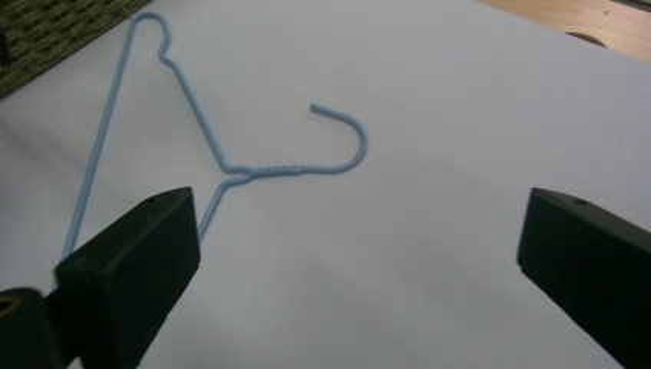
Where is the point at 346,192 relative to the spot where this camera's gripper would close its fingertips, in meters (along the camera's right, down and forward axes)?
(0.005, -0.001, 0.105)

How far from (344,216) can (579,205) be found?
0.456 ft

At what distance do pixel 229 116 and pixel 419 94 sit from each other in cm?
14.6

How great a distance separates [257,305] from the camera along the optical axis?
0.19 m

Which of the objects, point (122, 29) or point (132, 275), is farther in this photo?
point (122, 29)

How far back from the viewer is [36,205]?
0.23 metres

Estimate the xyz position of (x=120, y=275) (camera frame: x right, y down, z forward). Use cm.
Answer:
(-3.7, 1.7, 6.0)

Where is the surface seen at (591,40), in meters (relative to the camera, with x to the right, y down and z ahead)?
(0.228, -0.122, 0.283)

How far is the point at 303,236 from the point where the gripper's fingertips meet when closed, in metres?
0.10

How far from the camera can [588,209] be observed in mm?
78

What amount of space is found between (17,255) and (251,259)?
152 mm

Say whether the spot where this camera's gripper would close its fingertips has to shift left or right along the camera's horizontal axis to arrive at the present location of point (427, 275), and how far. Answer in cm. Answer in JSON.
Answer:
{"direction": "right", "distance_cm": 4.9}

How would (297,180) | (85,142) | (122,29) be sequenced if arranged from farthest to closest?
(122,29), (85,142), (297,180)

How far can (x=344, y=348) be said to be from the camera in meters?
0.17

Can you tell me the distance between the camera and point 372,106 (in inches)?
9.83

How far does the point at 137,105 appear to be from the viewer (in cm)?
26.7

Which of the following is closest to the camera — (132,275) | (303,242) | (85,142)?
(132,275)

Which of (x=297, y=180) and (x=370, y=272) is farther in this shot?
(x=297, y=180)

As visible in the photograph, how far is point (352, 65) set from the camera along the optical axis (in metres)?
0.27

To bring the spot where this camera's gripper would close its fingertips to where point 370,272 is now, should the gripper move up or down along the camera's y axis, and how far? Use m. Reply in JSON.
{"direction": "down", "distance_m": 0.045}

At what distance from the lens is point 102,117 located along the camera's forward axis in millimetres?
263

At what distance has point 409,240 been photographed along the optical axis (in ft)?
0.65

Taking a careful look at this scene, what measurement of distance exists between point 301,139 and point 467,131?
0.12 metres

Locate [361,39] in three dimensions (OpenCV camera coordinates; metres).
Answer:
(0.031, -0.124, 0.286)

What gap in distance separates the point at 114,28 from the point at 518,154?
36.6cm

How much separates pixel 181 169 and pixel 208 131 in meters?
0.04

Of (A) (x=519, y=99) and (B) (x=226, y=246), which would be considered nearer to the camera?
(B) (x=226, y=246)
